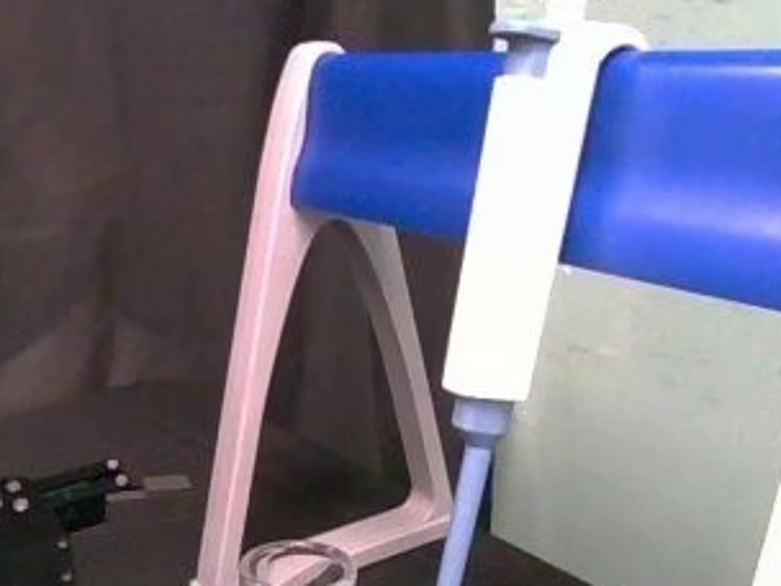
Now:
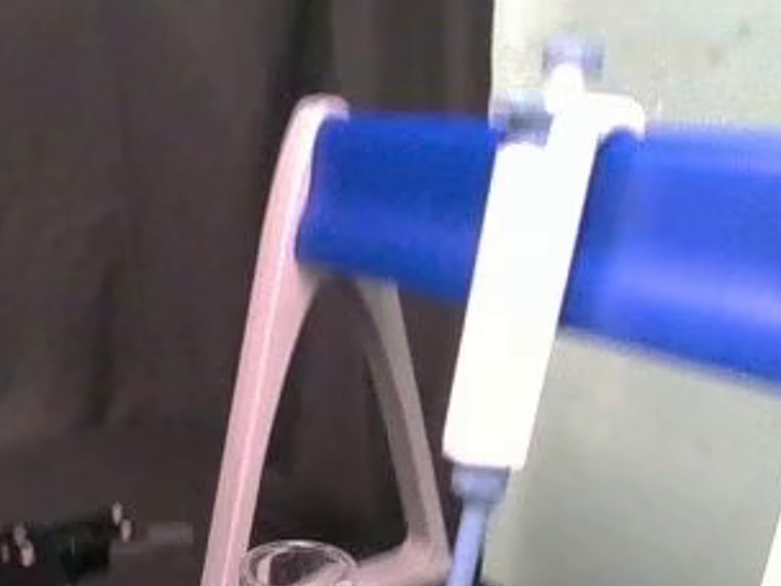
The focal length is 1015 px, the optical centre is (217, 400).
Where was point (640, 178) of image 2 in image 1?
[645, 99]
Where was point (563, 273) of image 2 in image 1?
[565, 201]
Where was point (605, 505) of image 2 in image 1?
[611, 462]
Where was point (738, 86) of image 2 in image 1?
[745, 29]
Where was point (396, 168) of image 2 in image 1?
[393, 106]
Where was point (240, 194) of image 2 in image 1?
[238, 151]
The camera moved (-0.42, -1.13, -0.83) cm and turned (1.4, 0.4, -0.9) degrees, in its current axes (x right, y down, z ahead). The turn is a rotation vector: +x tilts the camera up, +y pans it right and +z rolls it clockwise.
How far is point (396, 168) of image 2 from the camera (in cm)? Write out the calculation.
Match in image 1: (393, 106)
Lens distortion: small
Corrected for the turn = (393, 106) rotated by (-1.4, -0.4, 0.9) degrees = (389, 136)
Parallax in y = 136 − 168 = -32 px
Pixels from centre = 136 − 400 = -264 px
Depth = (focal length × move down − pixels from centre × move ahead) ÷ parallax = (1015 × (-1.13) − (-264) × (-0.83)) ÷ (-32) = (-1146.95 − 219.12) ÷ (-32) = -1366.07 ÷ (-32) = 42.7 cm
